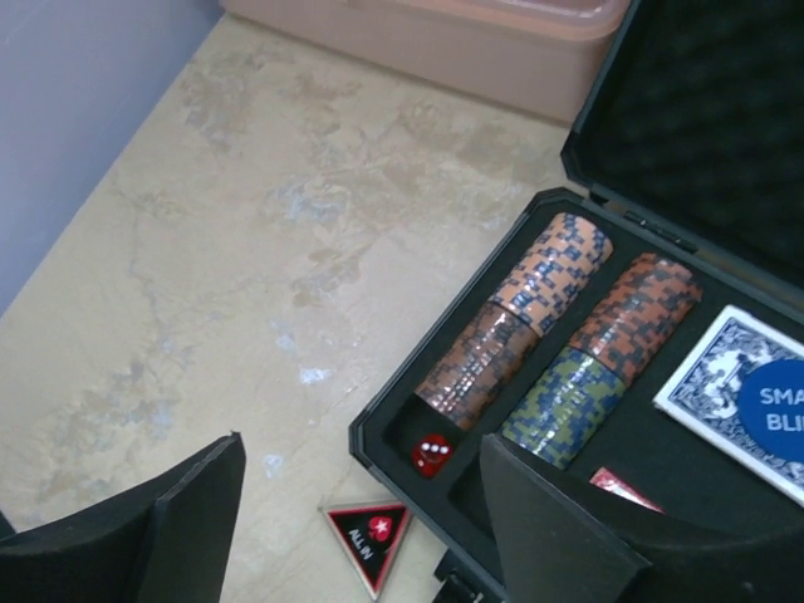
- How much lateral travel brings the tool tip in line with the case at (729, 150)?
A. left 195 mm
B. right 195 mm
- B
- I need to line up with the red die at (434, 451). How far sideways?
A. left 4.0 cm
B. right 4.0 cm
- B
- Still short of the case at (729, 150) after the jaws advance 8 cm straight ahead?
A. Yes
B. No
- A
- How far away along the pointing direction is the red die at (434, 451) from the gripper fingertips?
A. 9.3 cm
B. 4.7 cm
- A
